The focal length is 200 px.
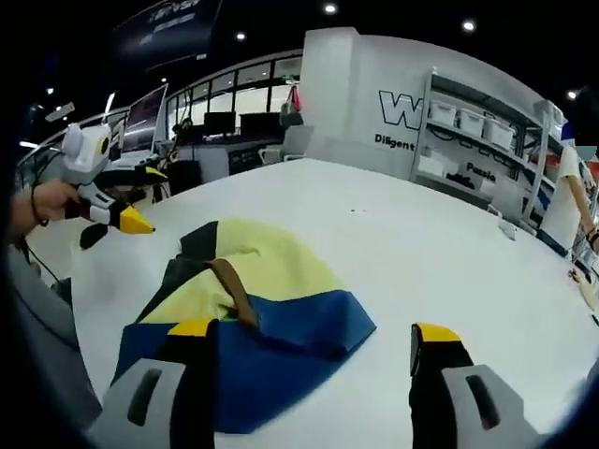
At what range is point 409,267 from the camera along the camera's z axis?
29.6cm

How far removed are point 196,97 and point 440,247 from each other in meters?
5.965

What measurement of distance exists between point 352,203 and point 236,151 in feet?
6.109

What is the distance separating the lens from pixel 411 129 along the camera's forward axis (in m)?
1.990

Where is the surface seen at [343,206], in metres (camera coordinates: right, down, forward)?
(0.081, -0.070, 0.491)

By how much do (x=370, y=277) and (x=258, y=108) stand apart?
399.2 centimetres

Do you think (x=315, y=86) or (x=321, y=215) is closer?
(x=321, y=215)

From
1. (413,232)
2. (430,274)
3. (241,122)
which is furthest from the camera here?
(241,122)

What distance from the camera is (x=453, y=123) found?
1.341 meters

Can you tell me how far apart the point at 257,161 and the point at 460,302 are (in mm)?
2383

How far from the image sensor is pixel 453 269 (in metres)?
0.294

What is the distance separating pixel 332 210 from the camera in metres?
0.459

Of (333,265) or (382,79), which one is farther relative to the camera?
(382,79)

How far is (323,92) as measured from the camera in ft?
6.663

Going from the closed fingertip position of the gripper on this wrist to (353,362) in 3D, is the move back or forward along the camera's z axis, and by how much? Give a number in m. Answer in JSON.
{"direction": "forward", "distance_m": 0.030}

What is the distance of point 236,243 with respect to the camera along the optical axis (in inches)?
10.46

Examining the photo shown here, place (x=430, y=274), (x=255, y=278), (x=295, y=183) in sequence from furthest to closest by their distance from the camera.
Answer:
(x=295, y=183), (x=430, y=274), (x=255, y=278)

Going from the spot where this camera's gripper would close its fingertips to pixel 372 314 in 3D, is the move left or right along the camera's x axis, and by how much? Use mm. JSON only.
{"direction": "right", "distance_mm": 61}

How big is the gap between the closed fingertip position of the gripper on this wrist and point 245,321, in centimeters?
8.0

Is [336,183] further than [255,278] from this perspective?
Yes

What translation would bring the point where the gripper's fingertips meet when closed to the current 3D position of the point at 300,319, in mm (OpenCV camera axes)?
(-21, 28, 52)

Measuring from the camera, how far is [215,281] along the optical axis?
0.581ft

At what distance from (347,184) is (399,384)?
62.8cm

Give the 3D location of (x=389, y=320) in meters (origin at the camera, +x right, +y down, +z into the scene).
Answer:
(0.093, 0.102, 0.204)

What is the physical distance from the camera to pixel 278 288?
0.698ft

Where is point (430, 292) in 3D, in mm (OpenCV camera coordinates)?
(177, 87, 245)

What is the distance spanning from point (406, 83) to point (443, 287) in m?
2.662
